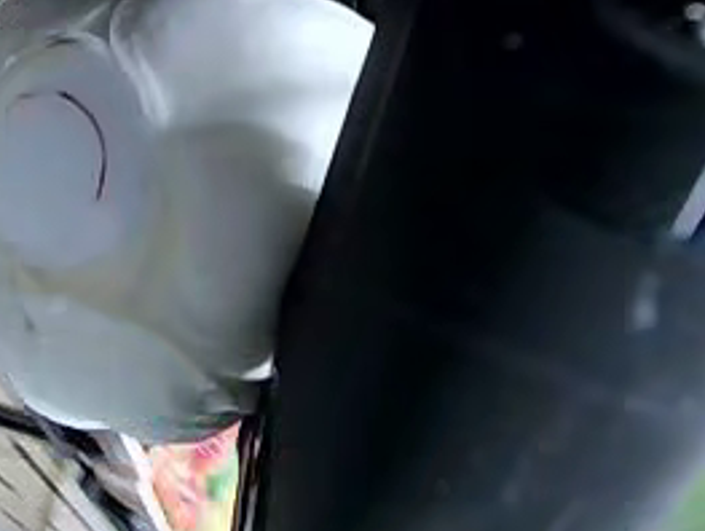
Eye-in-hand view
the spot at (178,162) vs the spot at (483,339), which is further away the spot at (178,162)
Where along the depth axis is the spot at (146,256), counting from the camera? (in centimetres) roughly 8.8 cm
So how far is the spot at (146,256) from the spot at (65,194)? (in centimetres) roughly 1.2 cm
is the spot at (156,390) further away than 4 cm from cam
Write 1 for yes and 0 for no. 1
